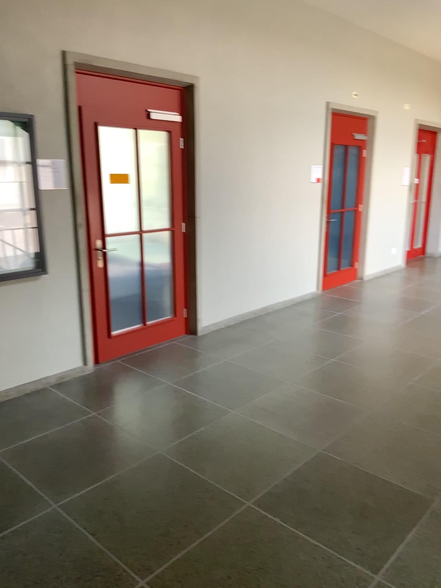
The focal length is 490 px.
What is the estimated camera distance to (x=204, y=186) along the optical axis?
4.81 m

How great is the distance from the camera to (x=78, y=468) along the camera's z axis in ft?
8.96

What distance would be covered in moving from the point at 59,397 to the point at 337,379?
84.9 inches

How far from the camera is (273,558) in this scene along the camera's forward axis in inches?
83.3

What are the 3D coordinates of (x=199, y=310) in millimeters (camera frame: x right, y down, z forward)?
(-201, 229, 4980)

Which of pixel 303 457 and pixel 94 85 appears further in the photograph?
pixel 94 85

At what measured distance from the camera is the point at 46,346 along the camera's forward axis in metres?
3.79

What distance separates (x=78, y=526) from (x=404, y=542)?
1.50m

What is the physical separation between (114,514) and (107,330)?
211cm

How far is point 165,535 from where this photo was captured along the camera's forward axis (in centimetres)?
224

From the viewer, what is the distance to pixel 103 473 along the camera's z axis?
270cm

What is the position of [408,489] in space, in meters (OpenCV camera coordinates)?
(1.00, 1.06, 2.58)

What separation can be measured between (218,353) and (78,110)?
7.74ft

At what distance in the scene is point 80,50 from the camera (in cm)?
359

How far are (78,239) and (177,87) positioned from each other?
1674 mm

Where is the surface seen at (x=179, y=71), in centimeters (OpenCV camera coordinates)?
(-36, -190, 430)

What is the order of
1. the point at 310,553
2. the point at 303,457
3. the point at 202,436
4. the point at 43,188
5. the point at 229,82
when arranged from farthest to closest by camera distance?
the point at 229,82, the point at 43,188, the point at 202,436, the point at 303,457, the point at 310,553

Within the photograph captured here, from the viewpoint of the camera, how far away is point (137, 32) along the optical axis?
12.9 feet

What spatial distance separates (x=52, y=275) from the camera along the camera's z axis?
3.75m

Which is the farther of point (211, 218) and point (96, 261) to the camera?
point (211, 218)

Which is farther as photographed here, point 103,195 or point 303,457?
point 103,195

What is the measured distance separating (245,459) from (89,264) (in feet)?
6.61

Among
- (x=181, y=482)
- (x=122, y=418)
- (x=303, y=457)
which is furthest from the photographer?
(x=122, y=418)
